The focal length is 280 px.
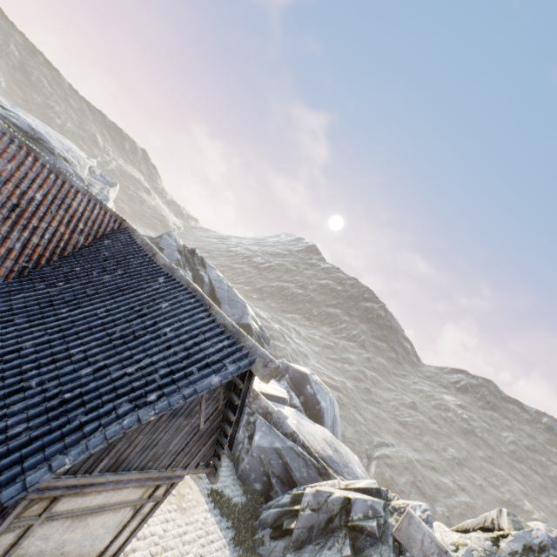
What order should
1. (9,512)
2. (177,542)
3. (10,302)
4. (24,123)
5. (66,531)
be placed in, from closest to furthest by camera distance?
(9,512) → (66,531) → (10,302) → (177,542) → (24,123)

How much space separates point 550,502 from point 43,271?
91.2 m

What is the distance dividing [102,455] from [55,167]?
295 inches

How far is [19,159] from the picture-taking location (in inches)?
272

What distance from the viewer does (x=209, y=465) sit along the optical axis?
253 inches

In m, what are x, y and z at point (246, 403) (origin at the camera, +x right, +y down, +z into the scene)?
(-0.63, 2.46, 5.50)

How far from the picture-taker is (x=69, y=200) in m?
7.86

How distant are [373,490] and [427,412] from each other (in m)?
66.3

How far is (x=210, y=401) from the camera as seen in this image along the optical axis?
5.39m

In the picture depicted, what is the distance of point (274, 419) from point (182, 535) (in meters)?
8.03

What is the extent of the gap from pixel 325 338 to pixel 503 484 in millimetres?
44249

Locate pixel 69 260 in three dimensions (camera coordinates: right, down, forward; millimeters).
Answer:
(-5361, -457, 7133)

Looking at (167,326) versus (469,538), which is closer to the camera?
(167,326)

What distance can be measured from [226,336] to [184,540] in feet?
25.3

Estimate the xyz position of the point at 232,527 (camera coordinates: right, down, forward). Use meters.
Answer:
(-1.69, 9.20, 10.28)

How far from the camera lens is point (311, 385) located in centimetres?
2553

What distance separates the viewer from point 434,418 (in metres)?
63.7

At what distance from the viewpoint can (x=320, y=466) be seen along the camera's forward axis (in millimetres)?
14375

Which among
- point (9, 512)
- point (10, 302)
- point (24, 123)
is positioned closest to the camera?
point (9, 512)

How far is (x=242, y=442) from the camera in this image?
15.2 m

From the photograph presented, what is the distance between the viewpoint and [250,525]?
35.9 feet

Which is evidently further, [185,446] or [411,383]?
[411,383]

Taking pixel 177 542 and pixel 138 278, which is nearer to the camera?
pixel 138 278
